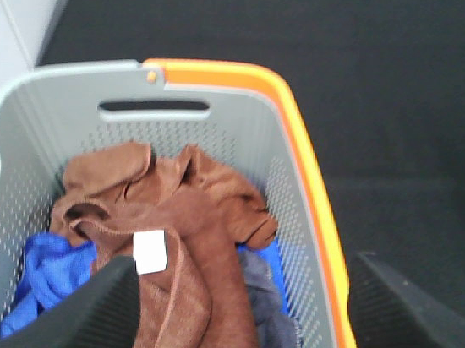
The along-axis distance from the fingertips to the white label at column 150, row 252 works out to twenty centimetres.
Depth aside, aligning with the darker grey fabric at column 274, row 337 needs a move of three centimetres right and eighteen centimetres down.
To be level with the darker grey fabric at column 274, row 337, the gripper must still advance eighteen centimetres.
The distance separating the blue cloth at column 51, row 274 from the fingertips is thirty centimetres.
